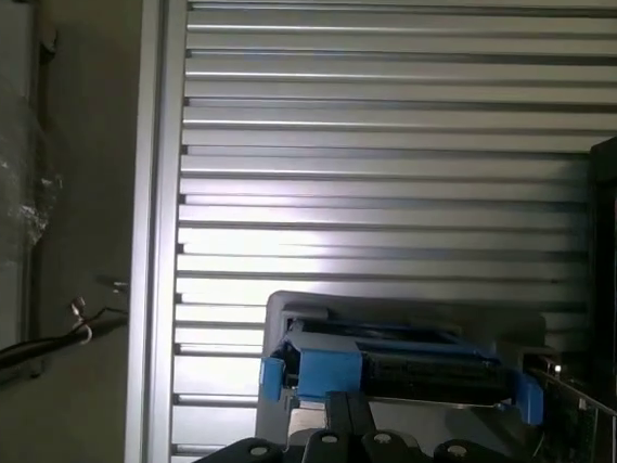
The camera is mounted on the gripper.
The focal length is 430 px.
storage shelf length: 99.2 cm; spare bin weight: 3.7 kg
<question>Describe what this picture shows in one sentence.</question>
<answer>A wrist or gripper camera looks over a ribbed metal surface, with a grey object carrying blue and black parts near the bottom and a dark cable on the left.</answer>
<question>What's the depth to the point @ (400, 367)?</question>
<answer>Approximately 7.0 in</answer>
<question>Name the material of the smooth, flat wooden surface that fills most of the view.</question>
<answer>It's ribbed metal, not smooth wood.</answer>
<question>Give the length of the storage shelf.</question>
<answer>99.2 cm</answer>
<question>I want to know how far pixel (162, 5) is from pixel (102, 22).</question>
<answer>Approximately 41.6 in</answer>
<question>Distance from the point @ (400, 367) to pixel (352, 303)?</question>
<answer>Approximately 5.9 in</answer>
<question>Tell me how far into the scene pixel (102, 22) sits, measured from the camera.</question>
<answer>Approximately 47.8 in</answer>
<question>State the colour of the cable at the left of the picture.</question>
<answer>Black</answer>
